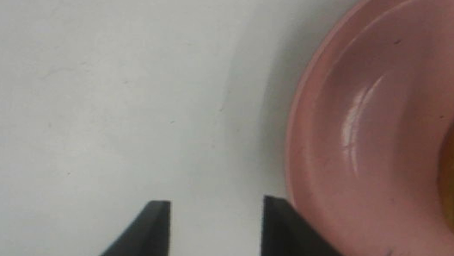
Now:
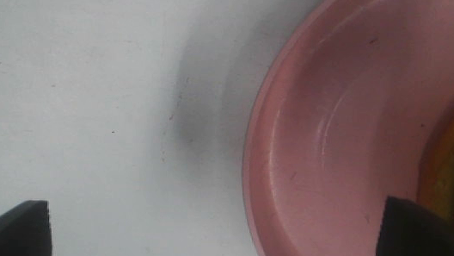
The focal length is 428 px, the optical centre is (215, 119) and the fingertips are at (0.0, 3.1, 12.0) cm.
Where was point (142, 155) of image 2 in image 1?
[196, 142]
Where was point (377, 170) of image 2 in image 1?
[401, 156]
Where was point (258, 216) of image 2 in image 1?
[296, 194]
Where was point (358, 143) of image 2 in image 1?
[384, 133]
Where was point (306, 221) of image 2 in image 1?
[338, 202]
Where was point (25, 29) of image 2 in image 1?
[105, 35]
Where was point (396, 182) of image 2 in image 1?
[419, 167]
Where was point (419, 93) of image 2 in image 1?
[438, 88]
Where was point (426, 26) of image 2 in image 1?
[444, 28]
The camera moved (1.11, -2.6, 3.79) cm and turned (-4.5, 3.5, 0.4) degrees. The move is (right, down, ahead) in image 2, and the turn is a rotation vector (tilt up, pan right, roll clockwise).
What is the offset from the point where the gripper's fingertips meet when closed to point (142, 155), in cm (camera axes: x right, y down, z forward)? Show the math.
Same point in image 1: (196, 142)
Lens distortion: small
Corrected for the turn = (196, 142) rotated by (4.5, -3.5, -0.4) degrees = (170, 109)
Shift in y = 109 − 155 = -46 px
Pixels from centre = 109 − 119 = -10 px
Depth = (focal length × move down − pixels from centre × move ahead) / shift = (428 × (-2.6) − (-10) × 3.79) / (-46) = (-1112.8 − (-37.9)) / (-46) = -1074.9 / (-46) = 23.4 cm
Right of the camera = (x − centre x) × depth / focal length = (142 − 215) × 23.4 / 428 = -4.0 cm
Down from the camera = (y − centre y) × depth / focal length = (155 − 119) × 23.4 / 428 = 2.0 cm
Offset = (right, down, depth) − fingertips = (-4.0, 2.0, 23.4) − (0.0, 3.1, 12.0) = (-4.0, -1.1, 11.4) cm
Between the fingers? no
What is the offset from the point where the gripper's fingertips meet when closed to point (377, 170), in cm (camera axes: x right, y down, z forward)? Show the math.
Same point in image 1: (401, 156)
Lens distortion: small
Corrected for the turn = (401, 156) rotated by (4.5, -3.5, -0.4) degrees = (370, 121)
Shift in y = 121 − 170 = -49 px
Pixels from centre = 121 − 119 = 2 px
Depth = (focal length × move down − pixels from centre × move ahead) / shift = (428 × (-2.6) − 2 × 3.79) / (-49) = (-1112.8 − 7.58) / (-49) = -1120.38 / (-49) = 22.9 cm
Right of the camera = (x − centre x) × depth / focal length = (377 − 215) × 22.9 / 428 = 8.7 cm
Down from the camera = (y − centre y) × depth / focal length = (170 − 119) × 22.9 / 428 = 2.7 cm
Offset = (right, down, depth) − fingertips = (8.7, 2.7, 22.9) − (0.0, 3.1, 12.0) = (8.7, -0.4, 10.9) cm
Between the fingers? no
